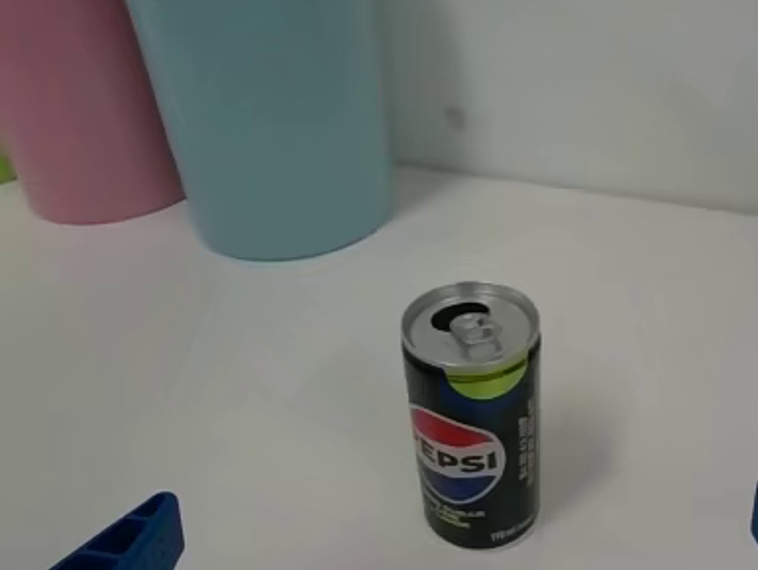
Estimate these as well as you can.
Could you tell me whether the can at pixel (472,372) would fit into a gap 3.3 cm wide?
No.
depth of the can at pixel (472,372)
Looks like 27.0 cm.
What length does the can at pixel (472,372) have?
11.1 cm or so.
